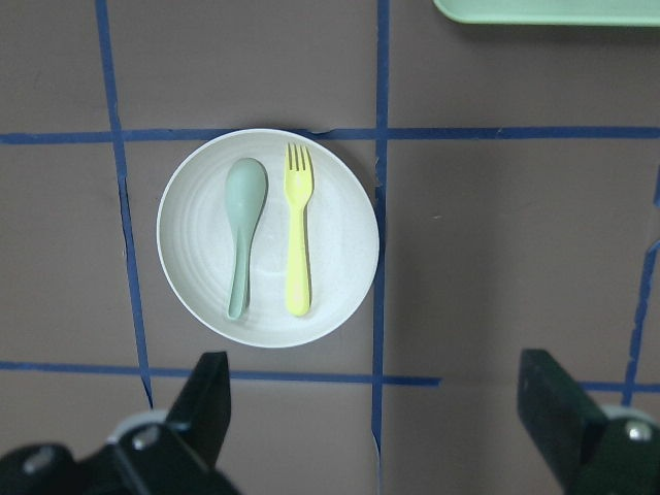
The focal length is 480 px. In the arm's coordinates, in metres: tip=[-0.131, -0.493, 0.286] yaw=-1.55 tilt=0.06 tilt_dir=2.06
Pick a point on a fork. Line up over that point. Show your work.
Fork: pixel (299, 177)
Spot straight below the gripper: (375, 218)
Error right in the picture ≈ -0.066 m
Error up in the picture ≈ 0.035 m
Picture right, in the arm's axes = (cos(yaw), sin(yaw)) = (cos(-1.55), sin(-1.55)) = (0.021, -1.000)
Picture up, in the arm's axes = (-sin(yaw), cos(yaw)) = (1.000, 0.021)
Move = error right * picture right + error up * picture up = -0.066 * (0.021, -1.000) + 0.035 * (1.000, 0.021) = (0.034, 0.067) m
Target = tip + move = (-0.131, -0.493) + (0.034, 0.067) = (-0.097, -0.426) m
Length of the move = sqrt(0.034^2 + 0.067^2) = 0.075 m
Already lined up (within 0.02 m)? 0.075 >= 0.02, so no
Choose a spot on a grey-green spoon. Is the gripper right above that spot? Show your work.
Grey-green spoon: pixel (245, 186)
Spot straight below the gripper: (375, 218)
Error right in the picture ≈ -0.113 m
Error up in the picture ≈ 0.028 m
Picture right, in the arm's axes = (cos(yaw), sin(yaw)) = (cos(-1.55), sin(-1.55)) = (0.021, -1.000)
Picture up, in the arm's axes = (-sin(yaw), cos(yaw)) = (1.000, 0.021)
Move = error right * picture right + error up * picture up = -0.113 * (0.021, -1.000) + 0.028 * (1.000, 0.021) = (0.026, 0.114) m
Target = tip + move = (-0.131, -0.493) + (0.026, 0.114) = (-0.105, -0.379) m
Length of the move = sqrt(0.026^2 + 0.114^2) = 0.117 m
Lined up (within 0.02 m)? 0.117 >= 0.02, so no
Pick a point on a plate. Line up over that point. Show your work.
Plate: pixel (193, 234)
Spot straight below the gripper: (375, 218)
Error right in the picture ≈ -0.169 m
Error up in the picture ≈ -0.017 m
Picture right, in the arm's axes = (cos(yaw), sin(yaw)) = (cos(-1.55), sin(-1.55)) = (0.021, -1.000)
Picture up, in the arm's axes = (-sin(yaw), cos(yaw)) = (1.000, 0.021)
Move = error right * picture right + error up * picture up = -0.169 * (0.021, -1.000) + (-0.017) * (1.000, 0.021) = (-0.021, 0.169) m
Target = tip + move = (-0.131, -0.493) + (-0.021, 0.169) = (-0.152, -0.324) m
Length of the move = sqrt((-0.021)^2 + 0.169^2) = 0.170 m
Already lined up (within 0.02 m)? 0.170 >= 0.02, so no
